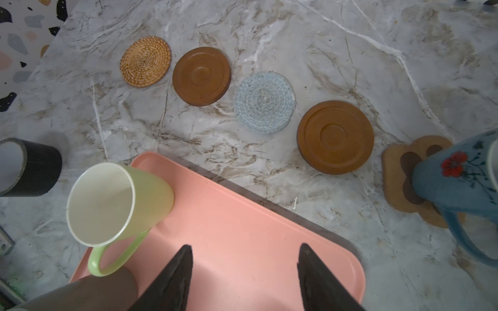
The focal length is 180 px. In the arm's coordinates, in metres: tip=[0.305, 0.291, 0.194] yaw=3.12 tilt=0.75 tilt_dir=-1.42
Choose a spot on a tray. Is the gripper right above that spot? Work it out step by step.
Tray: at (242, 201)
Spot straight below the gripper: (261, 222)
Error right in the picture ~ -0.028 m
Error up in the picture ~ 0.027 m
Picture right, in the arm's axes = (cos(yaw), sin(yaw)) = (cos(3.12), sin(3.12)) = (-1.000, 0.022)
Picture up, in the arm's axes = (-sin(yaw), cos(yaw)) = (-0.022, -1.000)
Move = error right * picture right + error up * picture up = -0.028 * (-1.000, 0.022) + 0.027 * (-0.022, -1.000) = (0.027, -0.028) m
New position = tip + move = (0.305, 0.291) + (0.027, -0.028) = (0.332, 0.263) m
Length of the move = sqrt(0.027**2 + (-0.028)**2) = 0.039 m
Lined up (within 0.02 m)? 0.039 >= 0.02, so no
